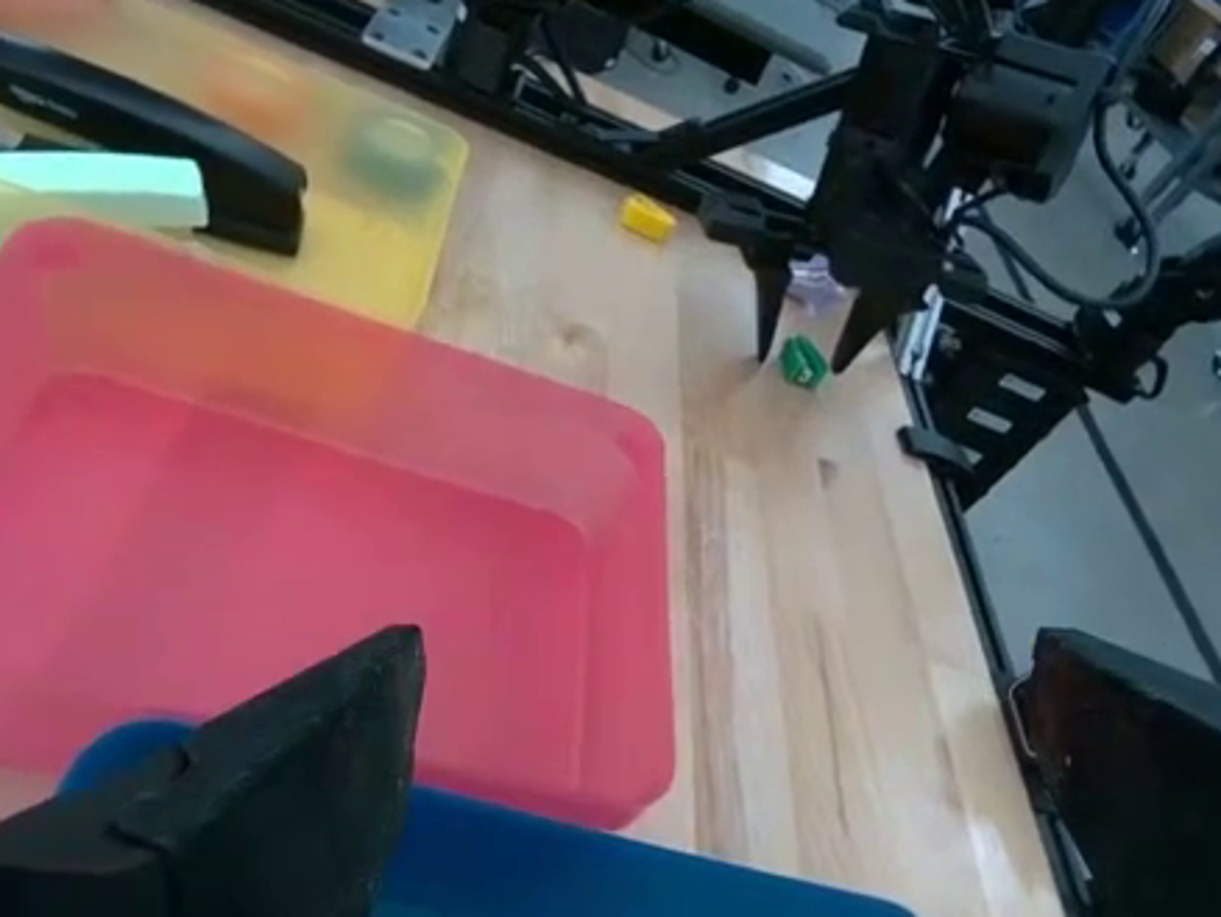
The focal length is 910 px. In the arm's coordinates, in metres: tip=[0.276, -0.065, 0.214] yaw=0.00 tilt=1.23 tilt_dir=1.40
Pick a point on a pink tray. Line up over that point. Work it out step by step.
Pink tray: at (171, 475)
Where the gripper would land: below the picture
Gap right in the picture ≈ -0.115 m
Gap up in the picture ≈ 0.203 m
Picture right, in the arm's axes = (cos(yaw), sin(yaw)) = (cos(0.00), sin(0.00)) = (1.000, 0.000)
Picture up, in the arm's axes = (-sin(yaw), cos(yaw)) = (0.000, 1.000)
Move = gap right × picture right + gap up × picture up = -0.115 × (1.000, 0.000) + 0.203 × (0.000, 1.000) = (-0.115, 0.203) m
Target = tip + move = (0.276, -0.065) + (-0.115, 0.203) = (0.161, 0.138) m
Length of the move = √((-0.115)² + 0.203²) = 0.233 m
Lined up to begin with (within 0.02 m)? 0.233 ≥ 0.02, so no
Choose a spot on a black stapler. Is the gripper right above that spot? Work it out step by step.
Black stapler: at (48, 85)
Where the gripper would land: below the picture
Gap right in the picture ≈ -0.229 m
Gap up in the picture ≈ 0.351 m
Picture right, in the arm's axes = (cos(yaw), sin(yaw)) = (cos(0.00), sin(0.00)) = (1.000, 0.000)
Picture up, in the arm's axes = (-sin(yaw), cos(yaw)) = (0.000, 1.000)
Move = gap right × picture right + gap up × picture up = -0.229 × (1.000, 0.000) + 0.351 × (0.000, 1.000) = (-0.229, 0.351) m
Target = tip + move = (0.276, -0.065) + (-0.229, 0.351) = (0.047, 0.286) m
Length of the move = √((-0.229)² + 0.351²) = 0.419 m
Lined up (within 0.02 m)? 0.419 ≥ 0.02, so no
